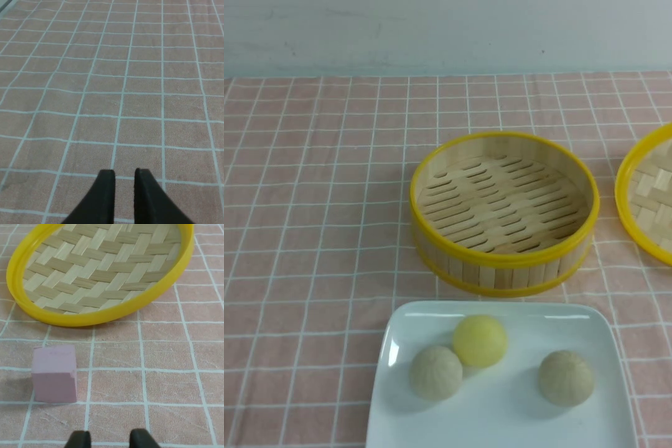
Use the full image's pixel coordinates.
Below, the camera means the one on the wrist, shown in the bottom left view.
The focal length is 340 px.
Input: How much is the width of the pink cube located at column 54, row 373? (Unit: m)
Output: About 0.035m.
Input: depth of the pink cube located at column 54, row 373
(Unit: m)
Output: About 0.269m.
